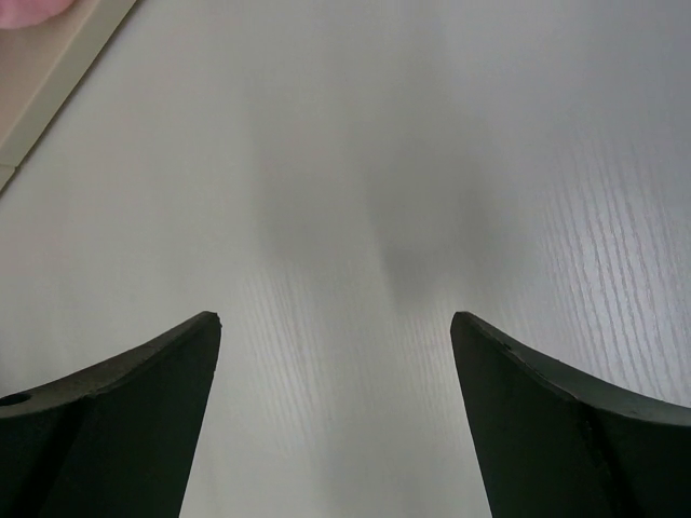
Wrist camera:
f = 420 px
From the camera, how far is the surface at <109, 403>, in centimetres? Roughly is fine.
8 centimetres
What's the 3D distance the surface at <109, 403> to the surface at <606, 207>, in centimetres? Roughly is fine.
23 centimetres
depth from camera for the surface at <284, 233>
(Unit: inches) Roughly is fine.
11 inches
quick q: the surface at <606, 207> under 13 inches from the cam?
yes
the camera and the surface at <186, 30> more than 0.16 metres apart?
yes
